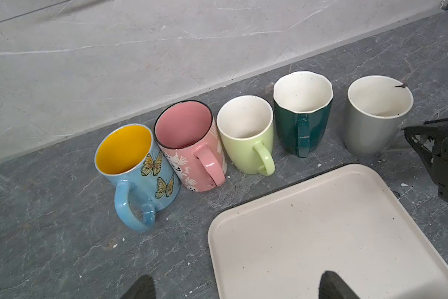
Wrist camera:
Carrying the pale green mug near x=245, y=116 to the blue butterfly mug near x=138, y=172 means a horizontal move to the left in the frame.
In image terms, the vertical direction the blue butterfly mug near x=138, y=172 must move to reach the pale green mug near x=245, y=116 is up.
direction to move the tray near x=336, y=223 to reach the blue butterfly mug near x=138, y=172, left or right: left
